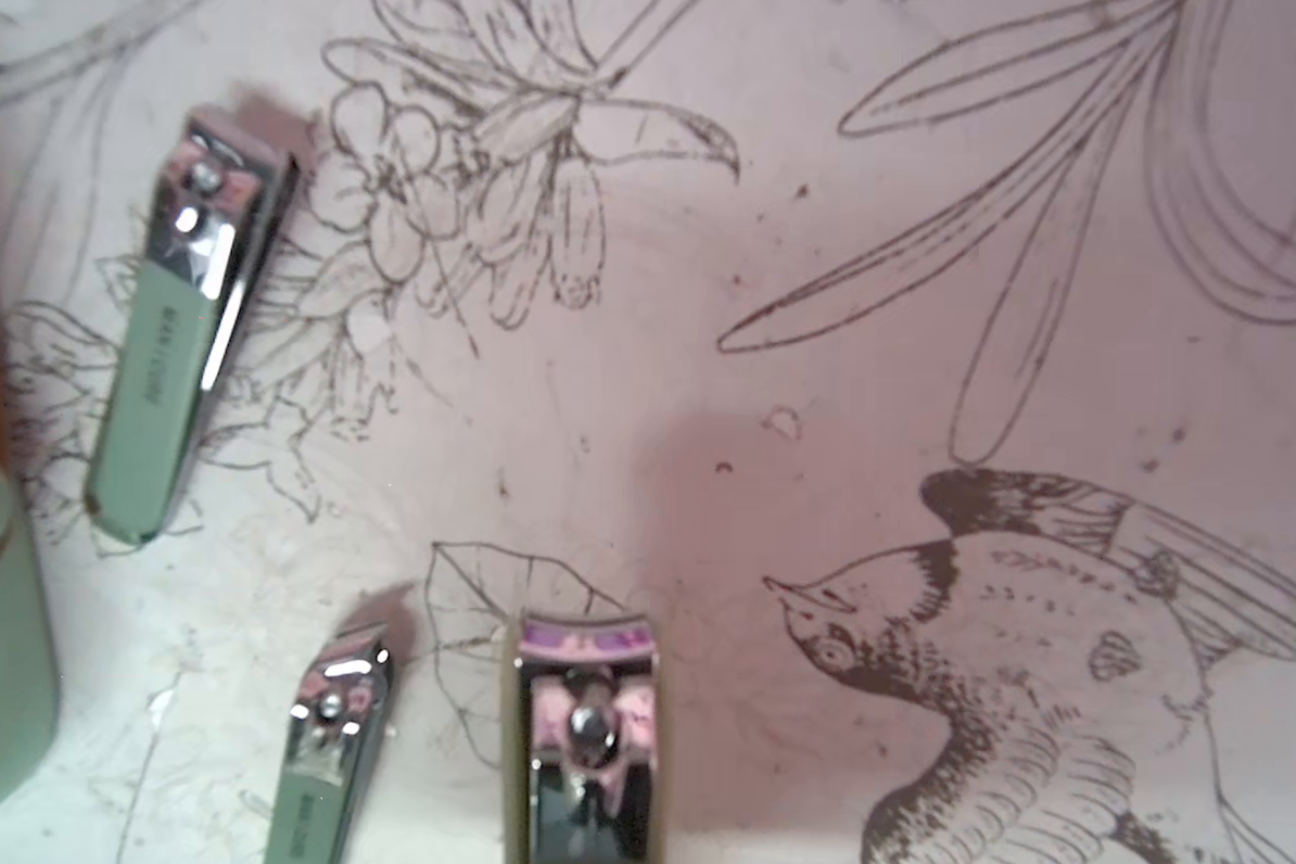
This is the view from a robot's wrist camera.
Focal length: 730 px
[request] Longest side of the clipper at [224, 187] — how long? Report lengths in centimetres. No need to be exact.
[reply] roughly 6 centimetres
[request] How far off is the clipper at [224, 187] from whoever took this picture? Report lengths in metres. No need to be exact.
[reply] roughly 0.09 metres
